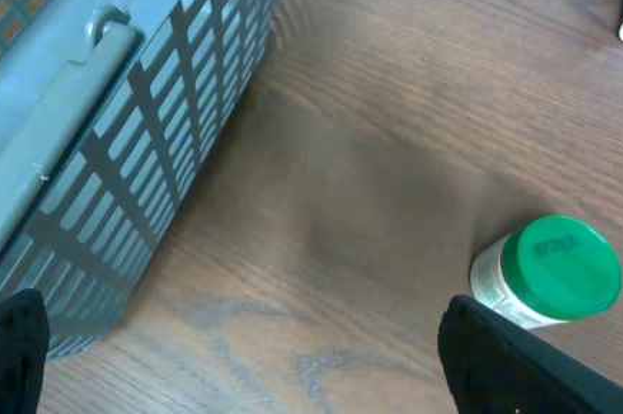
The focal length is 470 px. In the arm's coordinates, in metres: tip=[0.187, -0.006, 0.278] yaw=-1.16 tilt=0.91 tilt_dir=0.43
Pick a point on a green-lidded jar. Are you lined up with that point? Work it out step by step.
Green-lidded jar: pixel (547, 273)
Where the gripper would land if lowered straight down: (248, 367)
Error right in the picture ≈ 0.194 m
Error up in the picture ≈ 0.054 m
Picture right, in the arm's axes = (cos(yaw), sin(yaw)) = (cos(-1.16), sin(-1.16)) = (0.399, -0.917)
Picture up, in the arm's axes = (-sin(yaw), cos(yaw)) = (0.917, 0.399)
Move = error right * picture right + error up * picture up = 0.194 * (0.399, -0.917) + 0.054 * (0.917, 0.399) = (0.127, -0.156) m
Goal = tip + move = (0.187, -0.006) + (0.127, -0.156) = (0.314, -0.162) m
Length of the move = sqrt(0.127^2 + (-0.156)^2) = 0.201 m
Lined up (within 0.02 m)? 0.201 >= 0.02, so no
